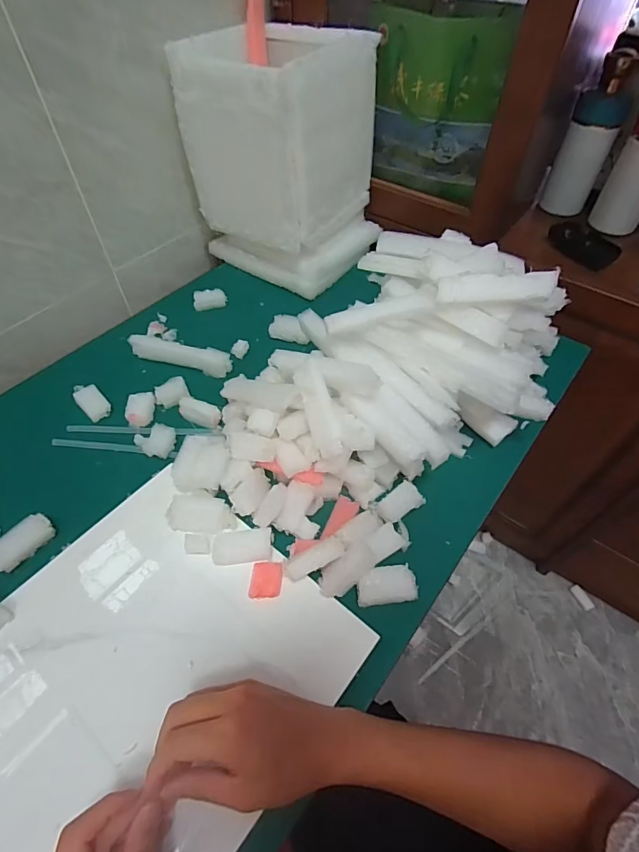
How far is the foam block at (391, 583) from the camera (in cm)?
42.2
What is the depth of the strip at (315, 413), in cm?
46.4
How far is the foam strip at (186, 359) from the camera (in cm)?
61.7
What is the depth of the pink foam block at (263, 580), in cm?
41.8
